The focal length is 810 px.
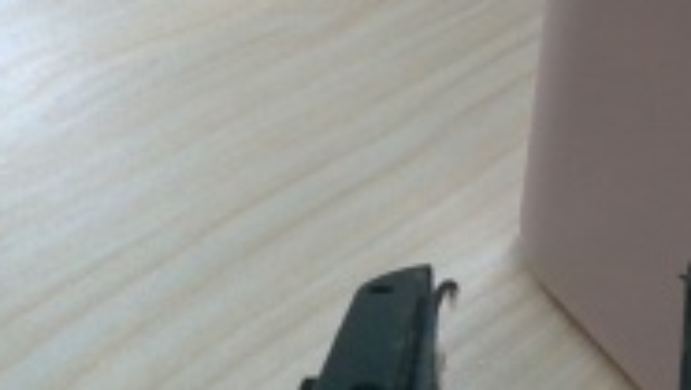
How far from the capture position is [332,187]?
227 mm

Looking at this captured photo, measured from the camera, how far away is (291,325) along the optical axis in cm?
20.3

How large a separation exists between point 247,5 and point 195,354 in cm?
12.4

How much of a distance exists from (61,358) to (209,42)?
10.9 cm

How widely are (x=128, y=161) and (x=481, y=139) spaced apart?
0.324 ft

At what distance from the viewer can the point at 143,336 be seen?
0.673ft

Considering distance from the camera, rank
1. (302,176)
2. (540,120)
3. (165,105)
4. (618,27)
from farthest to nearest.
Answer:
(165,105) → (302,176) → (540,120) → (618,27)

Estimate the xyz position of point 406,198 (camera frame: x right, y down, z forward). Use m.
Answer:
(0.017, 0.001, 0.222)

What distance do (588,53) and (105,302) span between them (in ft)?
0.436

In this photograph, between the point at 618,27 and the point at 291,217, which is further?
the point at 291,217

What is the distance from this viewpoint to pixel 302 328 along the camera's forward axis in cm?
20.2

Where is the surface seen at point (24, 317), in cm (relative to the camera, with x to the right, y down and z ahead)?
(-7.7, 3.1, 21.2)

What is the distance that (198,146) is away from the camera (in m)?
0.240

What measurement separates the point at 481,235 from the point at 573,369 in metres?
0.045

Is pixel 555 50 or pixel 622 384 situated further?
pixel 622 384

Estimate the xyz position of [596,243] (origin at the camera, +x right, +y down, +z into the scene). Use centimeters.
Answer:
(5.6, 1.0, 17.3)

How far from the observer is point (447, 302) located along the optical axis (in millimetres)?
202

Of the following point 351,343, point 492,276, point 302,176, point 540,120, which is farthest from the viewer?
point 302,176

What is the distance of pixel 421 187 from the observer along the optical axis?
8.82 inches

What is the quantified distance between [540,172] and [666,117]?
4.5cm

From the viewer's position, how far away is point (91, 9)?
10.97 inches

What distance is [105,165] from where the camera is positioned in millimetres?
239

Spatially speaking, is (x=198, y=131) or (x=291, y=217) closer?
(x=291, y=217)
